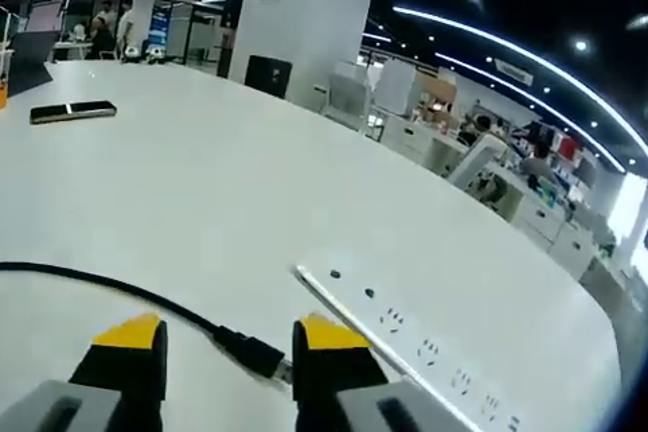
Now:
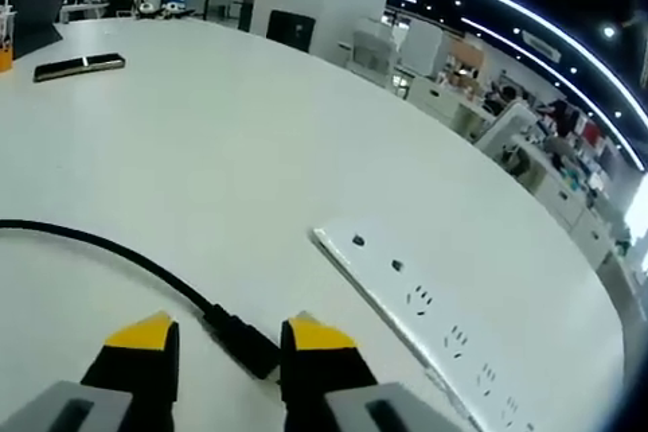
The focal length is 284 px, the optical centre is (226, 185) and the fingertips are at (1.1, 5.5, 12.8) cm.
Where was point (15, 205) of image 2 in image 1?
[17, 241]
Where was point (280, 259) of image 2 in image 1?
[266, 290]
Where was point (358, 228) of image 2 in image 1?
[334, 261]
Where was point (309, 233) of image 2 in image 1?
[292, 269]
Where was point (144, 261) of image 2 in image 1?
[142, 290]
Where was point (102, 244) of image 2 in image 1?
[101, 281]
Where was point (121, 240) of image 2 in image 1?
[118, 277]
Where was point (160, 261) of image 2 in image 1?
[156, 291]
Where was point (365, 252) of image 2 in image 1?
[341, 283]
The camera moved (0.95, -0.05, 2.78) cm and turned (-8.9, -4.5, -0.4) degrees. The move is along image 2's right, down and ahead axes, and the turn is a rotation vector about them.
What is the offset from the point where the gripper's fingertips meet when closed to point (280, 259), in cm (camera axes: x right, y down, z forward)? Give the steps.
Same point in image 1: (266, 290)
Lens distortion: too large to triangulate
Depth by eye: about 16.6 cm
Right of the camera: about 3.3 cm
Down from the camera: about 4.5 cm
Offset = (right, down, depth) - fingertips = (3.3, 4.5, 16.6) - (1.1, 5.5, 12.8) = (2.2, -1.0, 3.8) cm
Is that point where the fingertips would close? no
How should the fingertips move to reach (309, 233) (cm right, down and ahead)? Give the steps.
Same point in image 1: (292, 269)
Lens distortion: small
Corrected for the turn = (292, 269) rotated by (8.9, 4.5, 0.4) degrees = (313, 225)
Shift in y = 225 - 233 = -8 px, too small to triangulate
Depth by eye: about 18.8 cm
Right of the camera: about 5.8 cm
Down from the camera: about 3.3 cm
Offset = (right, down, depth) - fingertips = (5.8, 3.3, 18.8) - (1.1, 5.5, 12.8) = (4.7, -2.2, 6.0) cm
Is that point where the fingertips would close? no
